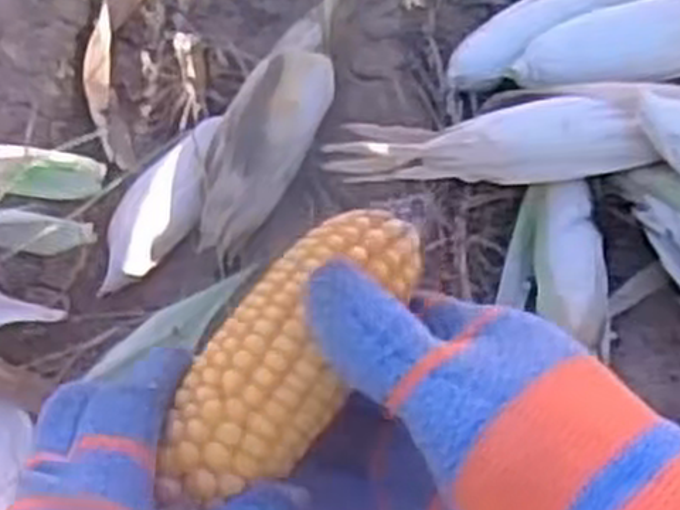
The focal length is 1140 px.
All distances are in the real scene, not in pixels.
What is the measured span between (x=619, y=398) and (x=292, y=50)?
0.67m

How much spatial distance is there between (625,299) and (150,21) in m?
0.51

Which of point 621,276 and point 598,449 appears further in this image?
point 621,276

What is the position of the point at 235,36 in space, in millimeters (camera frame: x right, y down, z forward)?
(-98, -205, 1055)

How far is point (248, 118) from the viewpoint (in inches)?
35.30

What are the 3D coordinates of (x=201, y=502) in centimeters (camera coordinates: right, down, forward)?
(-3.9, 6.9, 31.8)

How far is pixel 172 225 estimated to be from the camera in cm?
91.0

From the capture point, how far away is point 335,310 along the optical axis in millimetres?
315

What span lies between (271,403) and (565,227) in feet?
1.74

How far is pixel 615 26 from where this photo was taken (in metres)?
0.90

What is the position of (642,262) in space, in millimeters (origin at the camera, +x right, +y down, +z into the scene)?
(218, 5, 837)

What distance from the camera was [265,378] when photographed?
32.1cm

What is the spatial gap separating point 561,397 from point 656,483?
35 mm

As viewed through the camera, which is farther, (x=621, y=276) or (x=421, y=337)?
(x=621, y=276)

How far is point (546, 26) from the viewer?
90.3cm

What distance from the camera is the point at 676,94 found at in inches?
32.05

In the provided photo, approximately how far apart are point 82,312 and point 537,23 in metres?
0.43

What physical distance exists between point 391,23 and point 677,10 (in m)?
0.24

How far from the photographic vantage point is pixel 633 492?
27.6 cm

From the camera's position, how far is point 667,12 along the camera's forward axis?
0.90 meters
